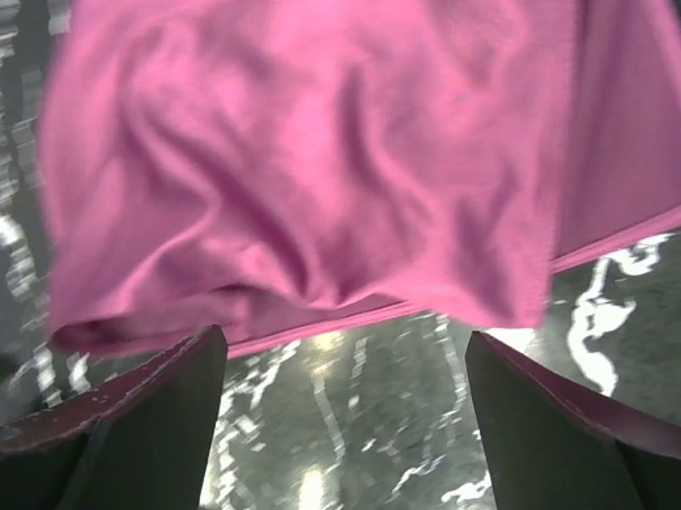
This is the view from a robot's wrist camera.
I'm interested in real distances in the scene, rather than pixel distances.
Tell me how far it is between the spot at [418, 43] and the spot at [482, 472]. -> 231 mm
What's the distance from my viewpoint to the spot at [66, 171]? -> 335 mm
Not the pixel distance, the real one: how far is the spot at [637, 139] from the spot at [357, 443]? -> 221 mm
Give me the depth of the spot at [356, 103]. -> 262 mm
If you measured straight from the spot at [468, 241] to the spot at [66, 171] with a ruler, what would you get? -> 259 mm
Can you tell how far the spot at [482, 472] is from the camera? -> 283 mm
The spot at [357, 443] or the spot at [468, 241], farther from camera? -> the spot at [357, 443]
